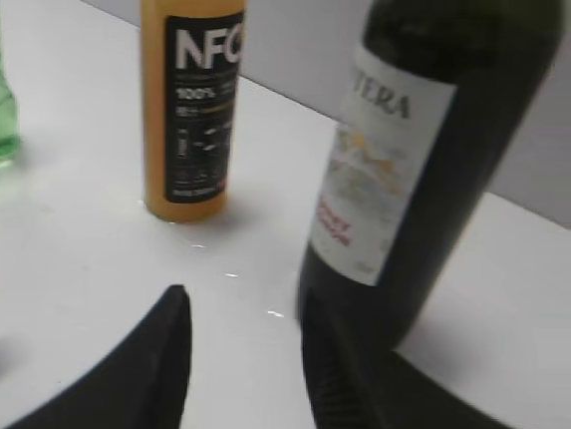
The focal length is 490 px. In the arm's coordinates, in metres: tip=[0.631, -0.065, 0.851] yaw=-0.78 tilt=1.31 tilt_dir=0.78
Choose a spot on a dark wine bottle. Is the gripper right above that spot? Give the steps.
Dark wine bottle: pixel (412, 170)
Going straight down, the gripper lands: below the picture
Gap right in the picture ~ 0.054 m
Gap up in the picture ~ 0.055 m
Picture right, in the arm's axes = (cos(yaw), sin(yaw)) = (cos(-0.78), sin(-0.78)) = (0.711, -0.703)
Picture up, in the arm's axes = (-sin(yaw), cos(yaw)) = (0.703, 0.711)
Move = gap right * picture right + gap up * picture up = 0.054 * (0.711, -0.703) + 0.055 * (0.703, 0.711) = (0.077, 0.001) m
New position = tip + move = (0.631, -0.065) + (0.077, 0.001) = (0.708, -0.064) m
Length of the move = sqrt(0.077**2 + 0.001**2) = 0.077 m
Lined up (within 0.02 m)? 0.077 >= 0.02, so no
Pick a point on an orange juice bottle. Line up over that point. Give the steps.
Orange juice bottle: pixel (193, 111)
Going straight down, the gripper lands: below the picture
Gap right in the picture ~ -0.024 m
Gap up in the picture ~ 0.144 m
Picture right, in the arm's axes = (cos(yaw), sin(yaw)) = (cos(-0.78), sin(-0.78)) = (0.711, -0.703)
Picture up, in the arm's axes = (-sin(yaw), cos(yaw)) = (0.703, 0.711)
Move = gap right * picture right + gap up * picture up = -0.024 * (0.711, -0.703) + 0.144 * (0.703, 0.711) = (0.084, 0.119) m
New position = tip + move = (0.631, -0.065) + (0.084, 0.119) = (0.715, 0.054) m
Length of the move = sqrt(0.084**2 + 0.119**2) = 0.146 m
Already lined up (within 0.02 m)? 0.146 >= 0.02, so no
